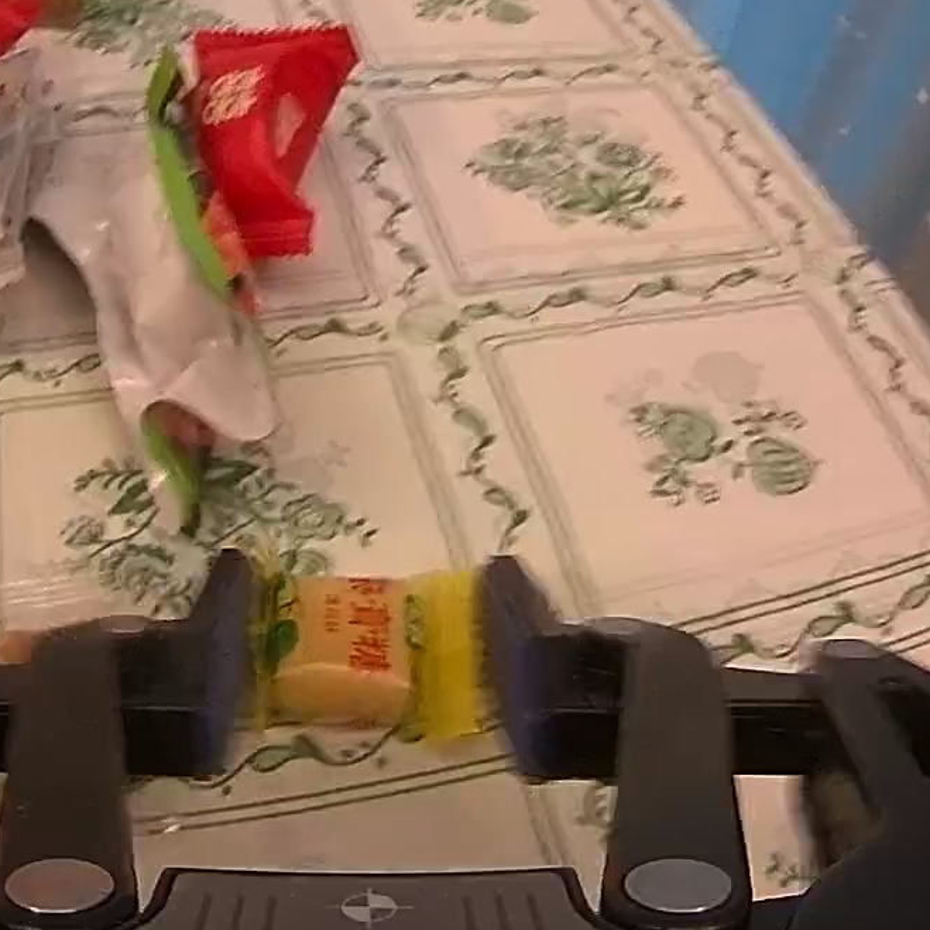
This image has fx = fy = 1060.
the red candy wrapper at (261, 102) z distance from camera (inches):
9
